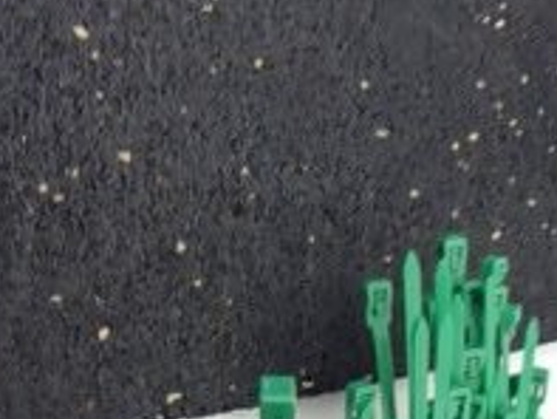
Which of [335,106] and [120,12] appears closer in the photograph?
[120,12]

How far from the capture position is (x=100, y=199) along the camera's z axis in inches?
9.89

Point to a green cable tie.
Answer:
(275, 397)

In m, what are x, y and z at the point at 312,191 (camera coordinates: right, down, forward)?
(0.015, -0.008, 0.278)

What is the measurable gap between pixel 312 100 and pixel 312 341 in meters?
0.106

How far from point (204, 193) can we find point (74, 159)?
55 millimetres

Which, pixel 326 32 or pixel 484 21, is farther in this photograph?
pixel 484 21

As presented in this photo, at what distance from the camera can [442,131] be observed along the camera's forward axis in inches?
11.93

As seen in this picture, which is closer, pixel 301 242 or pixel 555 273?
pixel 301 242

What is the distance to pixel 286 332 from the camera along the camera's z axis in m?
0.266

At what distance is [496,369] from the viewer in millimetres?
200

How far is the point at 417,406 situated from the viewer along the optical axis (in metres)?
0.185

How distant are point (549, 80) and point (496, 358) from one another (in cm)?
19.5

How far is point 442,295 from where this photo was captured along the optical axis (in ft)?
0.624

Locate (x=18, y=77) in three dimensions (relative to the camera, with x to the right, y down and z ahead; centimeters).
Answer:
(-10.7, -5.6, 24.8)

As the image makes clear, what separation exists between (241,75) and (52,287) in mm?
120

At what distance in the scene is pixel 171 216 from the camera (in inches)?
10.18

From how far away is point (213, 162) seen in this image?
0.267 meters
